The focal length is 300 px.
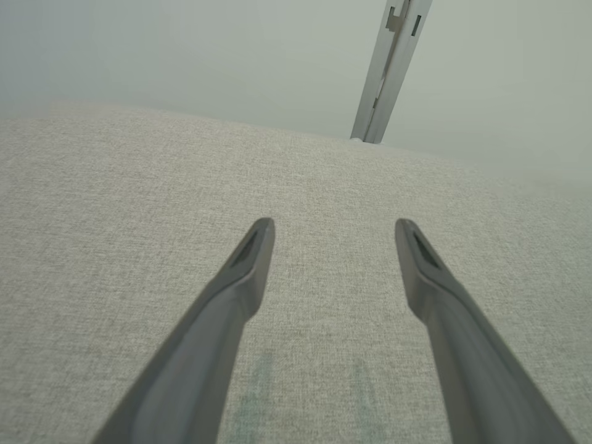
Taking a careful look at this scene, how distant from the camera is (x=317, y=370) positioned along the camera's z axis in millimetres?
153

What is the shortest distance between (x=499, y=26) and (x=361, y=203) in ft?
1.803

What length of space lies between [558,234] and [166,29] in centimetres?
62.3

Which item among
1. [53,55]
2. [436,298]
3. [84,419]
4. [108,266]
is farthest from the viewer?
[53,55]

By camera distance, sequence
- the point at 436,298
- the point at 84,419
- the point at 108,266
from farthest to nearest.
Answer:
the point at 108,266 > the point at 84,419 > the point at 436,298

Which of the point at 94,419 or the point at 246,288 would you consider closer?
the point at 246,288

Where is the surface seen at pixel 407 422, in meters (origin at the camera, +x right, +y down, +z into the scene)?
(0.053, 0.096, 0.140)

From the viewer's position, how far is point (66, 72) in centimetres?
52.9

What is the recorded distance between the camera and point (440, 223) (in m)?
0.248

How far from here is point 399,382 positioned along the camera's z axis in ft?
0.498

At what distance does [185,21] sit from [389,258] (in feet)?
1.723

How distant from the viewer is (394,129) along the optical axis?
652 millimetres

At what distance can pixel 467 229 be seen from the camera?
0.248 m

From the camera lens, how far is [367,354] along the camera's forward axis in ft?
0.525

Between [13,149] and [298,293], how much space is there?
26.3 centimetres

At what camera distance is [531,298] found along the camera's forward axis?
20.0cm

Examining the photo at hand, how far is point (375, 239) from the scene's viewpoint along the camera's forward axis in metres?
0.223

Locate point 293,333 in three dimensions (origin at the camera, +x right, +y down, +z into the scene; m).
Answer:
(-0.001, 0.060, 0.164)

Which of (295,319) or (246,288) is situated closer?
(246,288)

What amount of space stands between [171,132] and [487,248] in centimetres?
31.1

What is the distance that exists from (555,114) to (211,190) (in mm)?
802

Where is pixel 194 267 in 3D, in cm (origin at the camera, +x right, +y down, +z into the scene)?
(-6.0, 2.7, 18.7)

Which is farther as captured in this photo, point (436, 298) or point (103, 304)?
point (103, 304)
